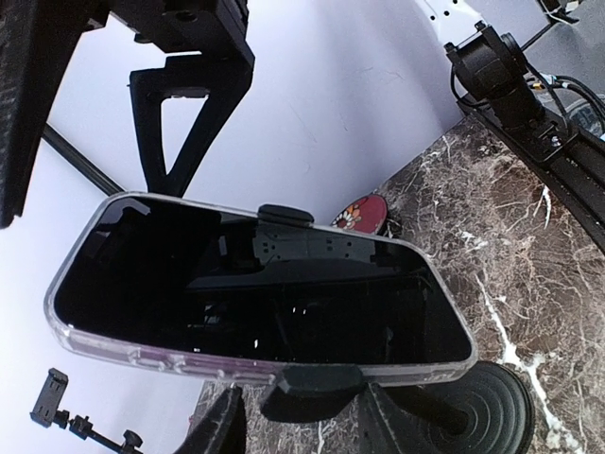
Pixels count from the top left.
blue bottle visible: no
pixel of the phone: (255, 293)
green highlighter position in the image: not found
